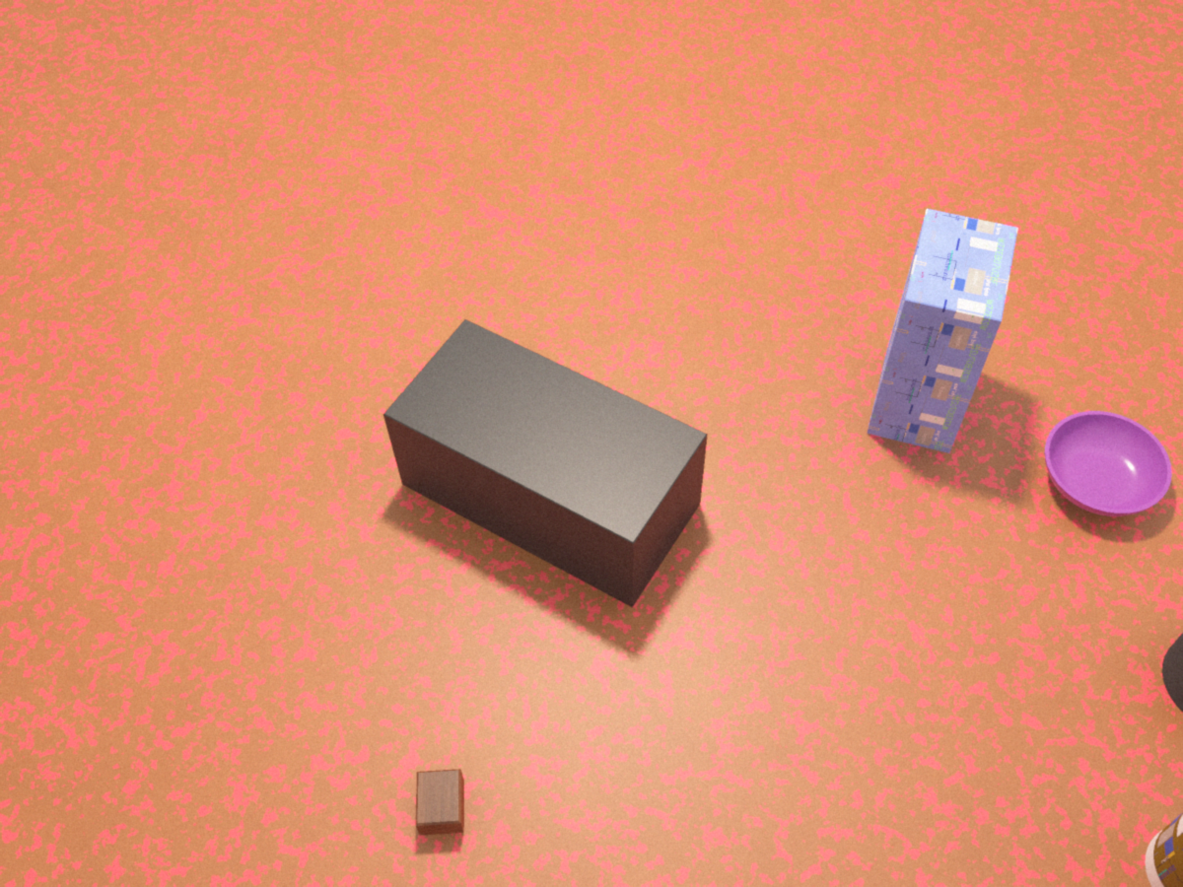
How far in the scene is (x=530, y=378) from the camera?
2.975 ft

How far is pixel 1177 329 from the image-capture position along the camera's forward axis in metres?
1.043

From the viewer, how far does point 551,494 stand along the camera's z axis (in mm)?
850

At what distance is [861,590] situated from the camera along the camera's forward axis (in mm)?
911

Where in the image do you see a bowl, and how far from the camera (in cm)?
(1107, 463), 96.4 cm

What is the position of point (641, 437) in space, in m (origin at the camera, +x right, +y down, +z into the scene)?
(0.035, -0.005, 0.876)

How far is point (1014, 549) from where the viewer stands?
928 mm

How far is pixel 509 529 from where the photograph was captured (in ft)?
3.026

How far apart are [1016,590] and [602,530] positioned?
31.6 centimetres

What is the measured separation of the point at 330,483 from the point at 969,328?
0.494 metres

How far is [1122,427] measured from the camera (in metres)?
0.963

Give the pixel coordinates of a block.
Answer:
[440,802]

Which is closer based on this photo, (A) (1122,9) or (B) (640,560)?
(B) (640,560)

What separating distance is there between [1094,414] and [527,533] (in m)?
0.450

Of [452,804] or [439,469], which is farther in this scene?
[439,469]

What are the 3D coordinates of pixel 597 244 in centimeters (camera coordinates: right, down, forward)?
(0.6, -17.8, 111.1)

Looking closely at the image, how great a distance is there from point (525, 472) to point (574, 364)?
0.197m

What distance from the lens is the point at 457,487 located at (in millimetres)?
916

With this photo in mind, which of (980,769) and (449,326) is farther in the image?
(449,326)
